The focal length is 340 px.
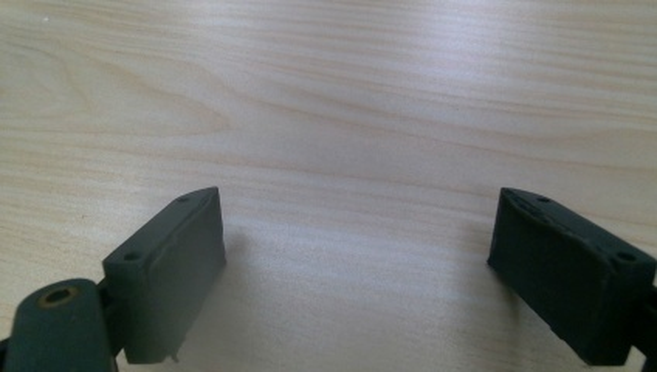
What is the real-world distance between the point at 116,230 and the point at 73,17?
0.12 m

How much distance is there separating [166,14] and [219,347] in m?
0.15

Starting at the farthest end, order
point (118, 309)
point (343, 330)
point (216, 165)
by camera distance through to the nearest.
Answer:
point (216, 165) > point (343, 330) > point (118, 309)

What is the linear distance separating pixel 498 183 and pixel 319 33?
99 mm

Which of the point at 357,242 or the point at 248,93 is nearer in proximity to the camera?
the point at 357,242

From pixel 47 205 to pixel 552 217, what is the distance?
147 millimetres

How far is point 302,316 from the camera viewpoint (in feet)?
0.31

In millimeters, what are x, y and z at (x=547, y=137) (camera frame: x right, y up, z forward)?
(82, 19, 124)

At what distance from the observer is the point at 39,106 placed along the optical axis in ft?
0.43

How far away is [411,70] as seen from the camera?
0.14 m

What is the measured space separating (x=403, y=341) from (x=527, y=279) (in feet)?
0.12

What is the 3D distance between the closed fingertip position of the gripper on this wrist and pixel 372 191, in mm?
9

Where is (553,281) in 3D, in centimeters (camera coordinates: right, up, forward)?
(4.8, -2.0, 7.1)

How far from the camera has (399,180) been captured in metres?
0.12

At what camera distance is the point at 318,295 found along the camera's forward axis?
0.321 ft

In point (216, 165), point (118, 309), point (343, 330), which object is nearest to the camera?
point (118, 309)

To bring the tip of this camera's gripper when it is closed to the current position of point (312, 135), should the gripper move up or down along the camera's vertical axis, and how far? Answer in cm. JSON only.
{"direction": "up", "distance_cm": 2.7}

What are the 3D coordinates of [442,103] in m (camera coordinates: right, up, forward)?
(0.045, 0.033, 0.132)

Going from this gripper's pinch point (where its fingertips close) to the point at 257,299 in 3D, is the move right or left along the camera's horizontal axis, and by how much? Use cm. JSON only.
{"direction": "left", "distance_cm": 2.9}

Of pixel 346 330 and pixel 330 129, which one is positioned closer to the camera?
pixel 346 330

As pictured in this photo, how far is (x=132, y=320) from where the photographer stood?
0.203 ft

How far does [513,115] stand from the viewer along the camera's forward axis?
129 mm

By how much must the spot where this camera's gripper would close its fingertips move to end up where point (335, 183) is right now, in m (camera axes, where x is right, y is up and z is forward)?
(-0.006, 0.009, 0.003)

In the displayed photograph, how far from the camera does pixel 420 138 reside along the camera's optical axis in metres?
0.12

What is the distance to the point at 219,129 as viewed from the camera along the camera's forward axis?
126 mm

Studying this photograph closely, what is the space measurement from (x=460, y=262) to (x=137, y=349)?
87 mm

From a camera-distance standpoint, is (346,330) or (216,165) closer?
(346,330)
